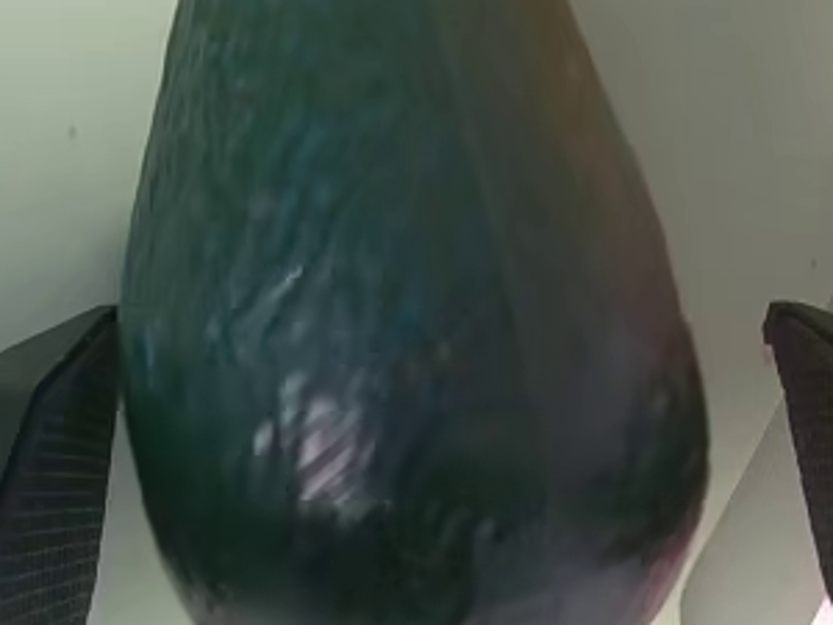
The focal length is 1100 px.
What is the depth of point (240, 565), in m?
0.097
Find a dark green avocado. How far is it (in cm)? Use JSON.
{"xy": [415, 387], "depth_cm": 8.7}
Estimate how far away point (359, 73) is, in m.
0.090
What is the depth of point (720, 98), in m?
0.148
